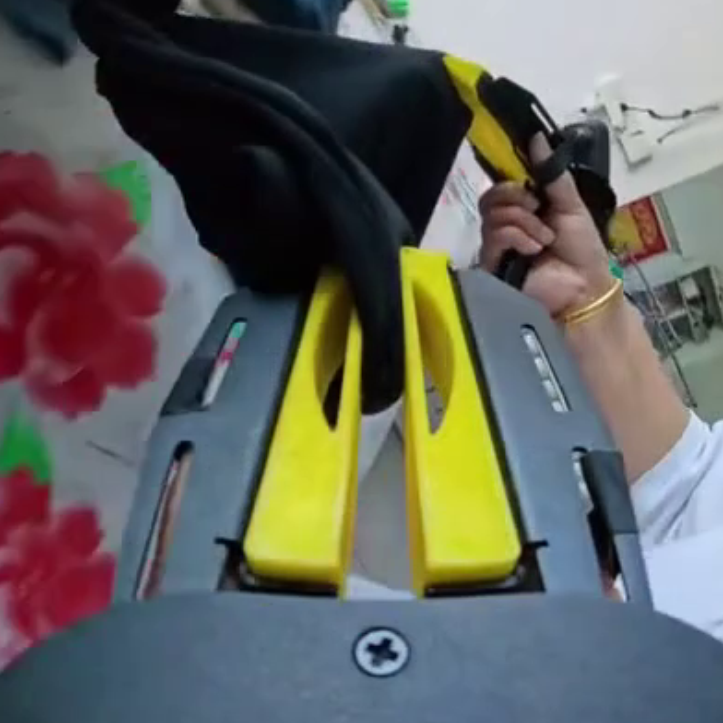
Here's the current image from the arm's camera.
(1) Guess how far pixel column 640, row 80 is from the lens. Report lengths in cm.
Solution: That's 148.8 cm.
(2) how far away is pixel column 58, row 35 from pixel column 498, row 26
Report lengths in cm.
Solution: About 175.9 cm, straight-line.
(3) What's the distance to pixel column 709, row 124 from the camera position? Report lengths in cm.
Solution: 145.8 cm or so.
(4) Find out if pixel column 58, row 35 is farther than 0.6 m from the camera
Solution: No
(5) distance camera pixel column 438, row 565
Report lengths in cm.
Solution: Somewhere near 6.7 cm.
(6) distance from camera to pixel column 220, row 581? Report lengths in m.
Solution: Roughly 0.067 m from the viewpoint.
